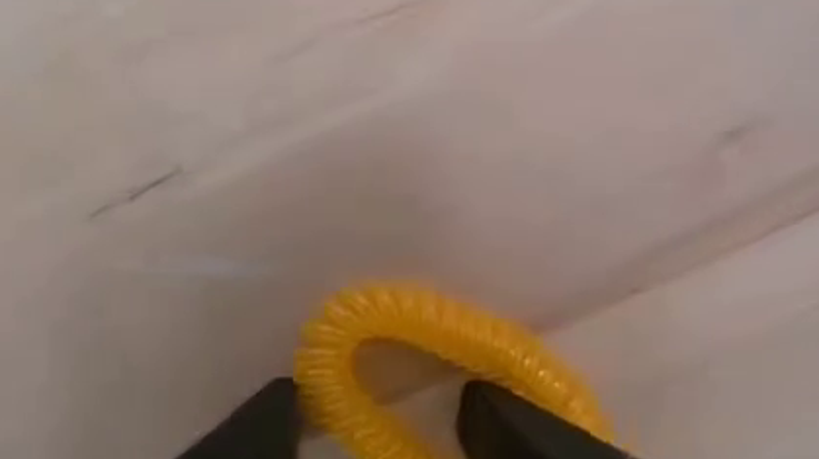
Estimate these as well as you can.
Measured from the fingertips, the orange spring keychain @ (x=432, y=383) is 0.009m away.
